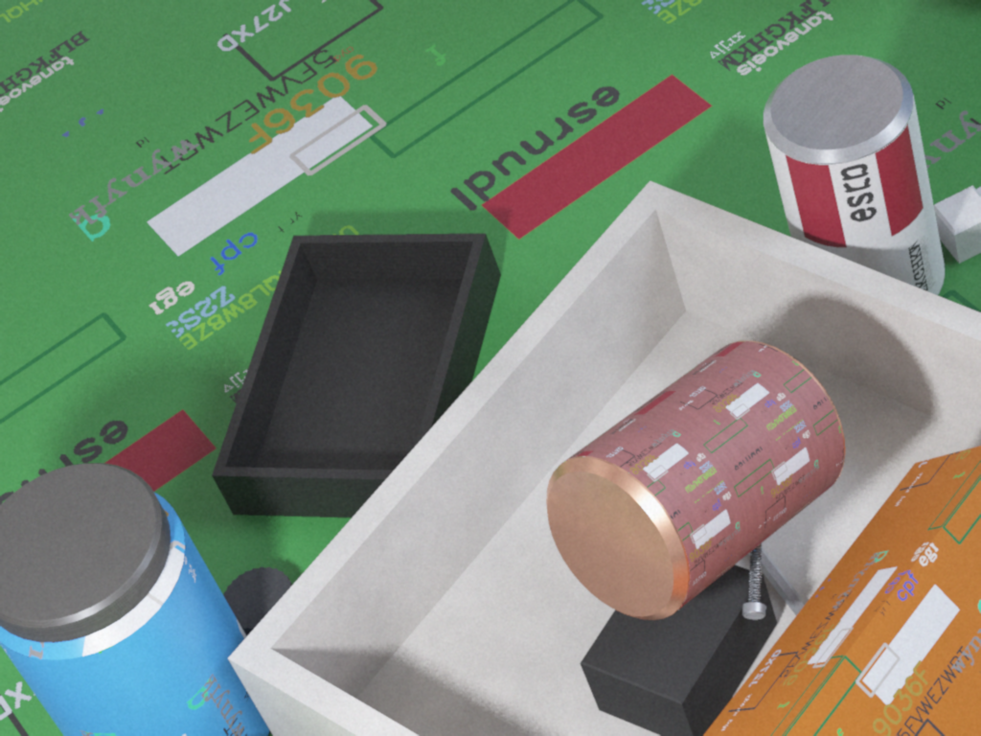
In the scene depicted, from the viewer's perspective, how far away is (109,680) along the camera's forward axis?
3.459 feet

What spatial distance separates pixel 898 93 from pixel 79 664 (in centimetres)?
42.6

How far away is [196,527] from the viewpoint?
48.61 inches

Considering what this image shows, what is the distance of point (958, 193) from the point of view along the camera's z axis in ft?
3.997

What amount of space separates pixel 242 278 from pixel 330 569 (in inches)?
10.84

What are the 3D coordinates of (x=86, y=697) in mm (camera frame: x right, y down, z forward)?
(-165, 134, 1062)

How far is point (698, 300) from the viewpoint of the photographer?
122.5 centimetres

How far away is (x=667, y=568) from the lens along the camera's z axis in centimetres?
100.9

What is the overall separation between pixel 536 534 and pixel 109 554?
0.718 ft

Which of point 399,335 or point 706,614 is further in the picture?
point 399,335

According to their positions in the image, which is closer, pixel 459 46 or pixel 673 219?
pixel 673 219

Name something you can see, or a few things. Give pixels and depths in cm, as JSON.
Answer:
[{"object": "block", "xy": [960, 223], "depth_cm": 120.6}, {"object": "can", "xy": [855, 167], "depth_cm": 112.0}]

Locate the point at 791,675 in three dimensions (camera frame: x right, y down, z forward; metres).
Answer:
(0.116, 0.119, 1.004)

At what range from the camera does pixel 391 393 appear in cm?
125.4

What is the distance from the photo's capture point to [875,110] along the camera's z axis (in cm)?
112.6

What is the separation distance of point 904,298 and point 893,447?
77 millimetres

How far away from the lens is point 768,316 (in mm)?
1193

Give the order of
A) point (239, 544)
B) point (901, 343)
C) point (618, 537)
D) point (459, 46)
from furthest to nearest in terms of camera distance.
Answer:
1. point (459, 46)
2. point (239, 544)
3. point (901, 343)
4. point (618, 537)
